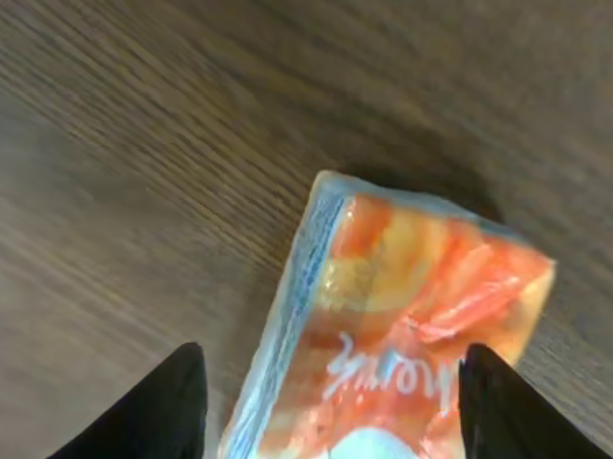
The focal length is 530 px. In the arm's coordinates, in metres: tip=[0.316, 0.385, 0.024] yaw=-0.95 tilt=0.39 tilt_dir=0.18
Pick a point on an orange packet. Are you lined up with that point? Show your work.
Orange packet: pixel (404, 322)
Spot straight below the gripper: (316, 357)
Error right in the picture ≈ 0.017 m
Error up in the picture ≈ 0.006 m
Picture right, in the arm's axes = (cos(yaw), sin(yaw)) = (cos(-0.95), sin(-0.95)) = (0.582, -0.813)
Picture up, in the arm's axes = (-sin(yaw), cos(yaw)) = (0.813, 0.582)
Move = error right × picture right + error up × picture up = 0.017 × (0.582, -0.813) + 0.006 × (0.813, 0.582) = (0.015, -0.010) m
Target = tip + move = (0.316, 0.385) + (0.015, -0.010) = (0.331, 0.375) m
Distance to move = √(0.015² + (-0.010)²) = 0.018 m
Lined up (within 0.02 m)? 0.018 < 0.02, so yes
